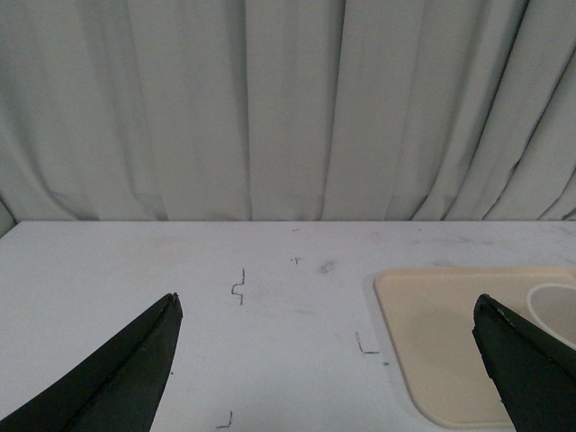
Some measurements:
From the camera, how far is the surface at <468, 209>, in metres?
approximately 0.612 m
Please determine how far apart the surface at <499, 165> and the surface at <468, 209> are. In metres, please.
approximately 0.092 m
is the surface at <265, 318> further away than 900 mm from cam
no
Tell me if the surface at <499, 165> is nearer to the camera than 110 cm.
yes
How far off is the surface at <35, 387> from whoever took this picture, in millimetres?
approximately 352 mm
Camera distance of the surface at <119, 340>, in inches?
approximately 3.1 in
